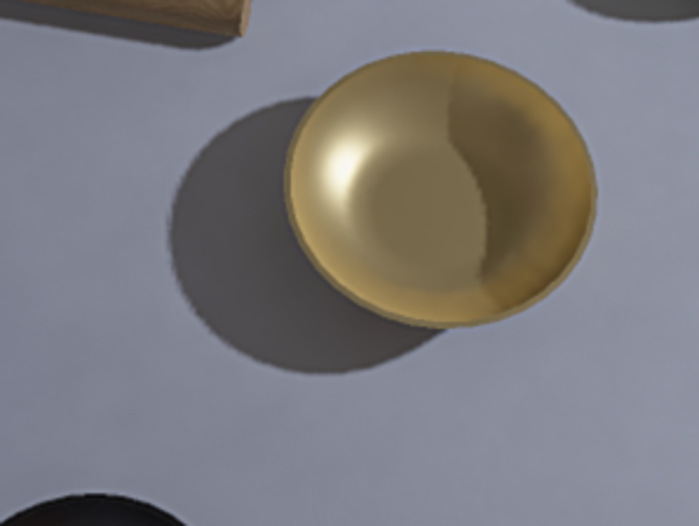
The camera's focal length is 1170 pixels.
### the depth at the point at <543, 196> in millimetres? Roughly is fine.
I'd say 550mm.

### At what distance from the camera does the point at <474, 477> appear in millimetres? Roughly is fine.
Estimated at 506mm.

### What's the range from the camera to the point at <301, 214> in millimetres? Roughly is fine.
Its depth is about 526mm.

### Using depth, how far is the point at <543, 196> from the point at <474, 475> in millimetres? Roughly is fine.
Around 136mm.

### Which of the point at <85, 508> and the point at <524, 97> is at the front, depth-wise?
The point at <85, 508> is closer.

